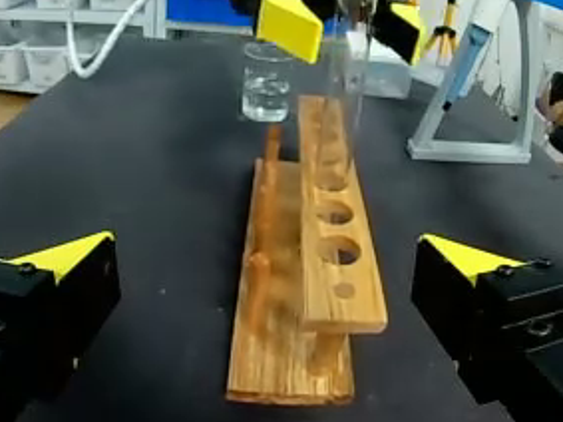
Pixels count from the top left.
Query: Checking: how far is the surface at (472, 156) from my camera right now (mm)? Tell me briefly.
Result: 457 millimeters from the camera.
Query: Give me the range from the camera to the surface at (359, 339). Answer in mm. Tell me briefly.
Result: Maybe 262 millimeters.
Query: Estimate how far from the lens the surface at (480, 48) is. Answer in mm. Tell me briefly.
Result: 345 millimeters or so.
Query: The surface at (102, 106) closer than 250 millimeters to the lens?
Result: no
